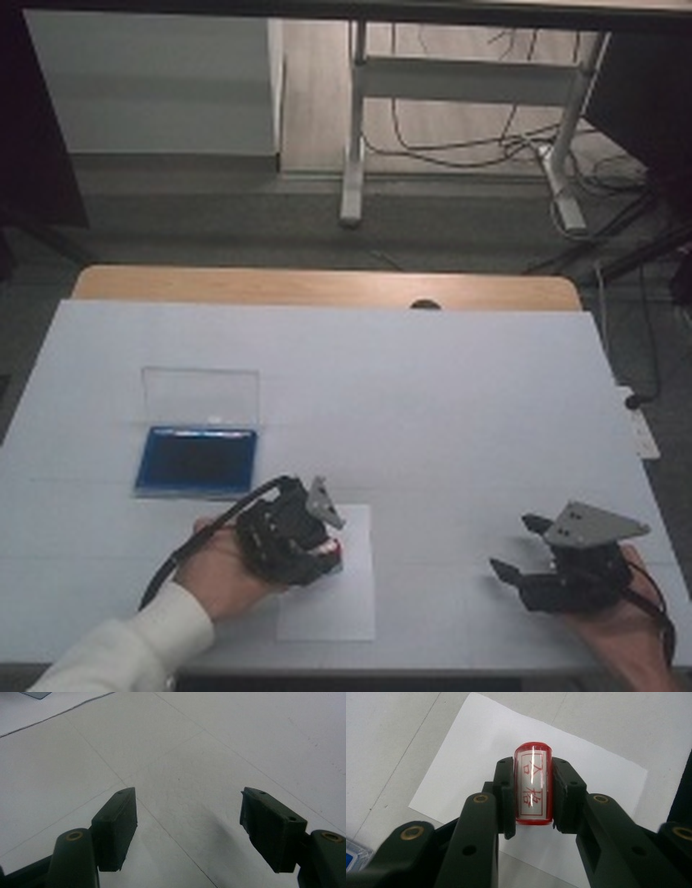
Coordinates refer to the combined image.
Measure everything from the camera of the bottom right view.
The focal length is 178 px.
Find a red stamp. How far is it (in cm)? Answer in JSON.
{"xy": [532, 784], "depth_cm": 10.2}
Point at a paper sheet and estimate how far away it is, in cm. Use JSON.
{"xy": [468, 753], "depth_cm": 13.5}
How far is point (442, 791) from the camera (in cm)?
13.1
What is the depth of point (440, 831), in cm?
7.3
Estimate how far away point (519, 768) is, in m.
0.105
